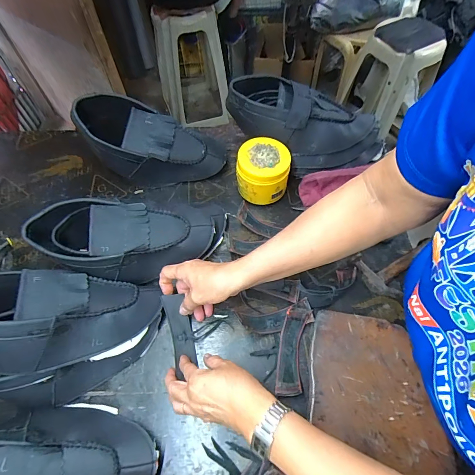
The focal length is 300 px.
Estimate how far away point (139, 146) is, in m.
0.524
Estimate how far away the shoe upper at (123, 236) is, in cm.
48.9
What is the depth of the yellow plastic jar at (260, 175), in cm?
56.9
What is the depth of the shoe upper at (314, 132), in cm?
58.8
